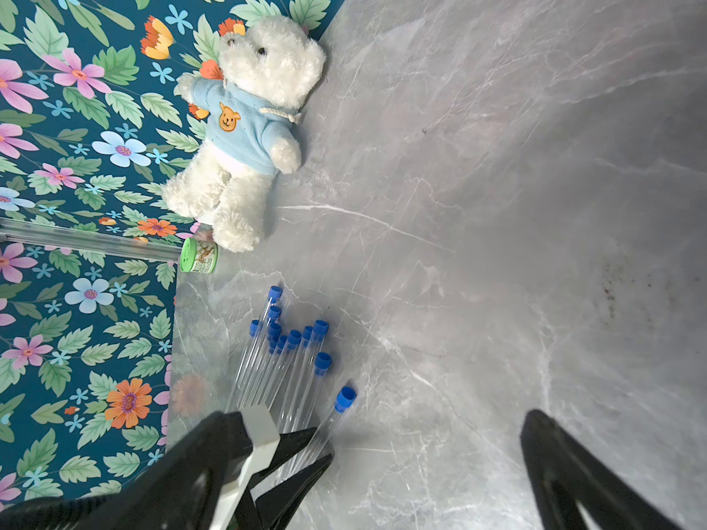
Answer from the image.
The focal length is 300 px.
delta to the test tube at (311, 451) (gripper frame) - Left by 6.1 centimeters, then down by 22.2 centimeters, then forward by 13.2 centimeters.
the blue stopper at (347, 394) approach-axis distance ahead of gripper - 13.5 centimeters.
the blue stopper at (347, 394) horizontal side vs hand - Left.
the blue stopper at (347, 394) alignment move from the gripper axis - Left by 2.1 centimeters, then down by 14.5 centimeters.
